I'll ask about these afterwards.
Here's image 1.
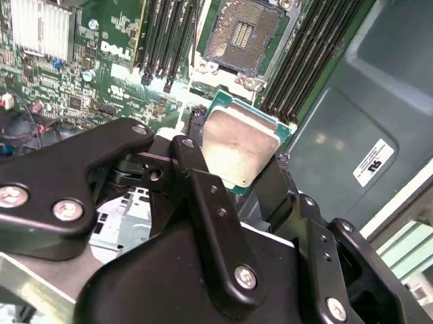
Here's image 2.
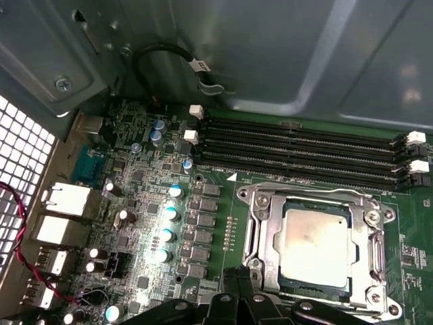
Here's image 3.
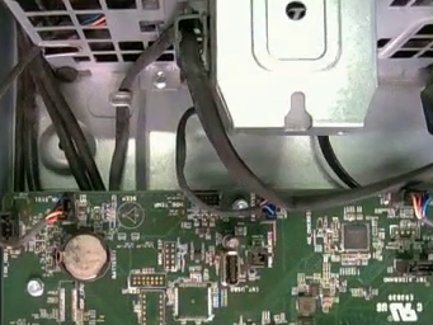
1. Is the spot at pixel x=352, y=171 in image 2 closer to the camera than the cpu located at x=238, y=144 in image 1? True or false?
False
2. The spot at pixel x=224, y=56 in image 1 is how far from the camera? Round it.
9 inches
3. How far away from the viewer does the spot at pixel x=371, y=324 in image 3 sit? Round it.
9 inches
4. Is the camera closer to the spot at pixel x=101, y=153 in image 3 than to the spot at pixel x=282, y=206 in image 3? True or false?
False
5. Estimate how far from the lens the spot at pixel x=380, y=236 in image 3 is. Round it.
9 inches
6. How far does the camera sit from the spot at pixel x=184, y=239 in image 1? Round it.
3 inches
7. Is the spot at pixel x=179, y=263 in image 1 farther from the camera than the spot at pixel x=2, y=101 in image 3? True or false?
False
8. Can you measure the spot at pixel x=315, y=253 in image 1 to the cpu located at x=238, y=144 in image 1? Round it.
3 inches
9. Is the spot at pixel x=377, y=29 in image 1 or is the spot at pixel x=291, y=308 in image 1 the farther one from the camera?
The spot at pixel x=377, y=29 in image 1
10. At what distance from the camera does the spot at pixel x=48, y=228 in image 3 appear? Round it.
9 inches
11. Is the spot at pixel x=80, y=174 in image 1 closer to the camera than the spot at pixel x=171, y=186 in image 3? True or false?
True
